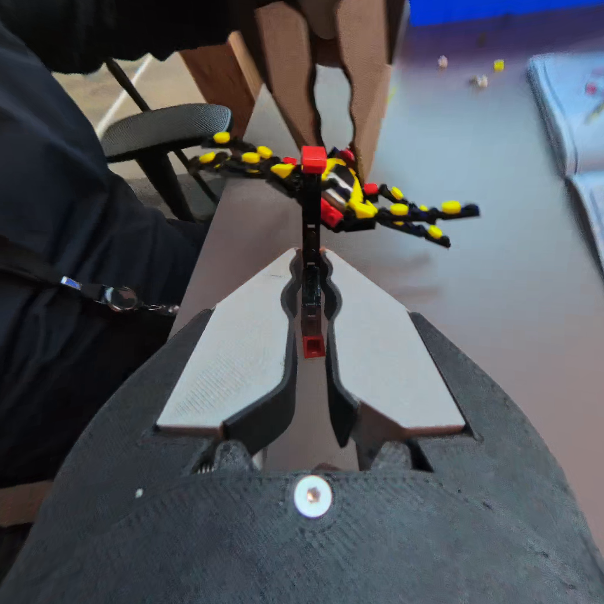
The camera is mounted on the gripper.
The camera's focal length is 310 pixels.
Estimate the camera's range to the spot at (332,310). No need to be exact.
Estimated at 11 centimetres.

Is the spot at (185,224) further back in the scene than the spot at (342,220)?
Yep.

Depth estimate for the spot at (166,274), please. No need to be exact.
The depth is 37 centimetres.

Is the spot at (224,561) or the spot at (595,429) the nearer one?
That's the spot at (224,561).

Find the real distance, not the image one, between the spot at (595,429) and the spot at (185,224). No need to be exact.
About 53 centimetres, straight-line.

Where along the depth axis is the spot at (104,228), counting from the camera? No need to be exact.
About 32 centimetres from the camera.

